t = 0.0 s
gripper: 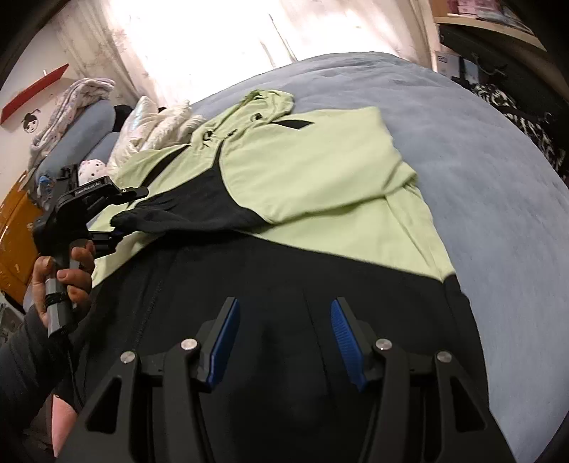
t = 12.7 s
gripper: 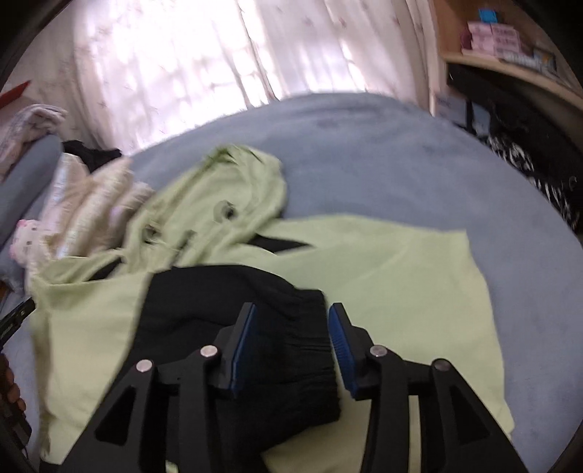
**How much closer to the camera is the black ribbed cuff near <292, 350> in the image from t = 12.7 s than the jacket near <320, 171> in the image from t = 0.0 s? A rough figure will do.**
9 cm

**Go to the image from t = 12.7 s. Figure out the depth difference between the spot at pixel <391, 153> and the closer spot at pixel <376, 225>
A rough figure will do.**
approx. 12 cm

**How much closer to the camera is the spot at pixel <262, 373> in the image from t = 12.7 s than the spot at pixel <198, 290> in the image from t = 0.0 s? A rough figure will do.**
6 cm

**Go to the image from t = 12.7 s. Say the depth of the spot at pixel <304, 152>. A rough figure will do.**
approx. 39 cm

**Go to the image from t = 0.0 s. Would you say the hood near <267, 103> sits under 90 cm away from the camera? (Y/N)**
Y

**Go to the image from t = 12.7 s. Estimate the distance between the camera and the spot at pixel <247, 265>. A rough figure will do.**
approx. 21 cm

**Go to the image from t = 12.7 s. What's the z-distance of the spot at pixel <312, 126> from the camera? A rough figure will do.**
approx. 49 cm

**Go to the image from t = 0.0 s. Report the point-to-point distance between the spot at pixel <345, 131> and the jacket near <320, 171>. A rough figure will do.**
approx. 11 cm

